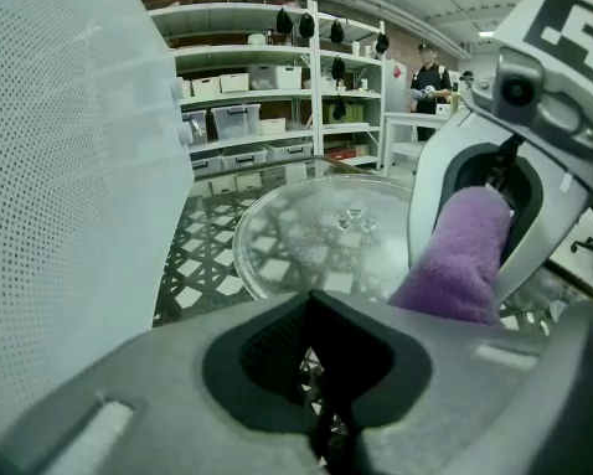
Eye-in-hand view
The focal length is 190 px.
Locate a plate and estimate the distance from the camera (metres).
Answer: (323, 232), 0.20 m
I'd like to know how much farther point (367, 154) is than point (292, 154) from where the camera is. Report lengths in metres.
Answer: 0.57 m
